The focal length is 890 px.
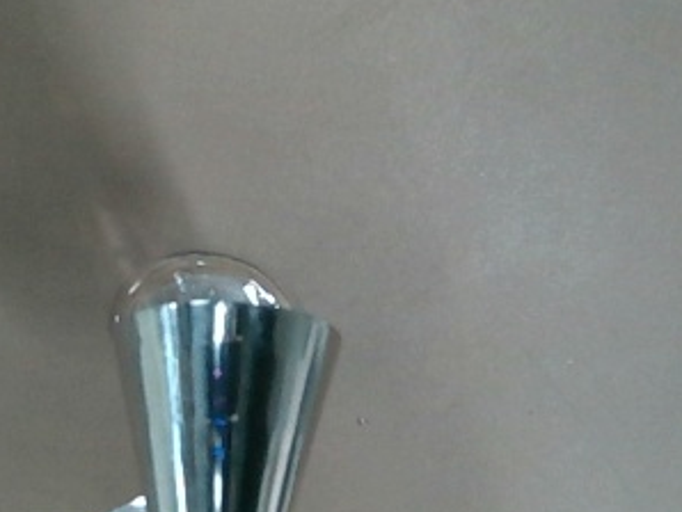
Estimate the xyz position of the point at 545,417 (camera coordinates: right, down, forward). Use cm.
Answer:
(8.4, 6.7, 37.0)

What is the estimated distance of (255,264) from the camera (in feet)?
1.05

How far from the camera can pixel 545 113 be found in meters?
0.30

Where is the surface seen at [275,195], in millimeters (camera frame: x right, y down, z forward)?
(-23, -21, 307)

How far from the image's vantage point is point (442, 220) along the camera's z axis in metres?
0.32

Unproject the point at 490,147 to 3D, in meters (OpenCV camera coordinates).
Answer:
(0.050, -0.036, 0.305)

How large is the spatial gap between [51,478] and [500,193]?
0.721ft

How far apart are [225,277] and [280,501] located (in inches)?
7.20

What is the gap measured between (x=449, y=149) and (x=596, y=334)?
10.2cm

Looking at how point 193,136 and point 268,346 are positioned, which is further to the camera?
point 193,136

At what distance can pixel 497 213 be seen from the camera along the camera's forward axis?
31.8 cm

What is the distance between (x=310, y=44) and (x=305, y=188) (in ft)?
0.17

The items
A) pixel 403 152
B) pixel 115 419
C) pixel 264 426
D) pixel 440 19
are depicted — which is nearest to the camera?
pixel 264 426

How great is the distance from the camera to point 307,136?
29.7cm

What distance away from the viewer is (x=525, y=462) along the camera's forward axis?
0.38 metres

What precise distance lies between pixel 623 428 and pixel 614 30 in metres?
0.17

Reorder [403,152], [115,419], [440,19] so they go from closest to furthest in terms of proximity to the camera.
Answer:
[440,19] → [403,152] → [115,419]

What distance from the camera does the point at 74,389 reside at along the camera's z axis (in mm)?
343

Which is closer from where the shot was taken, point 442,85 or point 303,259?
point 442,85

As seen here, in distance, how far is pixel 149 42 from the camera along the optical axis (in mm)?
275

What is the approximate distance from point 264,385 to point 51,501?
27.0 centimetres

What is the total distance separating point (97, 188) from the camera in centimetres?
29.9

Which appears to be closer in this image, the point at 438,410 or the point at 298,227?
the point at 298,227
